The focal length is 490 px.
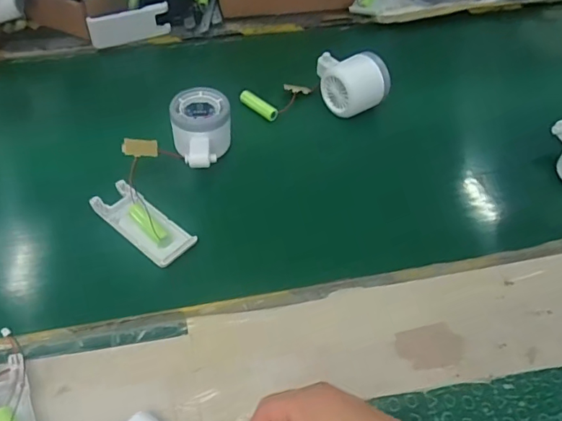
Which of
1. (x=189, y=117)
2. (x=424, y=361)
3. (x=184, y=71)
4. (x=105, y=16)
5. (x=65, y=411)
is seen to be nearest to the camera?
(x=65, y=411)

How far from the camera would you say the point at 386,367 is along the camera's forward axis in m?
0.35

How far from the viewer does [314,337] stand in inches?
14.10

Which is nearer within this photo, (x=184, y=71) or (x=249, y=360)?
(x=249, y=360)

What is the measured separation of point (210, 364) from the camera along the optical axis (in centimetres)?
33.9

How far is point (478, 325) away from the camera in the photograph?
1.225 feet

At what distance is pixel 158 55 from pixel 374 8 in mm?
315

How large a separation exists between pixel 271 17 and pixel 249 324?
1.593 feet

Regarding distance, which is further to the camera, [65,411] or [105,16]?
[105,16]

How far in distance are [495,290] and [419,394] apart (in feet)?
0.39

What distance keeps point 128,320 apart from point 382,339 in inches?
7.48

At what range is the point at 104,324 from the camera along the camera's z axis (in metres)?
0.36

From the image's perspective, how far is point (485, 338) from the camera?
36.7cm

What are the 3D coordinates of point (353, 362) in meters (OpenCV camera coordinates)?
(0.050, 0.106, 0.346)

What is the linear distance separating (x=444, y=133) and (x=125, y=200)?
4.736ft

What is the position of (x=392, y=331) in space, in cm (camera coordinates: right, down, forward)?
(8.1, 8.9, 36.5)

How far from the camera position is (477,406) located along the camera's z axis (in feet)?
1.09

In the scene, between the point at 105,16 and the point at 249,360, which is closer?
the point at 249,360

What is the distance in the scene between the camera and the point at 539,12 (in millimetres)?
809

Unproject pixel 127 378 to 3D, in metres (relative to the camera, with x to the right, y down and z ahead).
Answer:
(-0.106, 0.116, 0.330)

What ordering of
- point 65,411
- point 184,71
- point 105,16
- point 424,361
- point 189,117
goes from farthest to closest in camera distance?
1. point 184,71
2. point 105,16
3. point 189,117
4. point 424,361
5. point 65,411

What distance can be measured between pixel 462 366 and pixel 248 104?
0.35 meters

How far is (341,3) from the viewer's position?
70.7cm
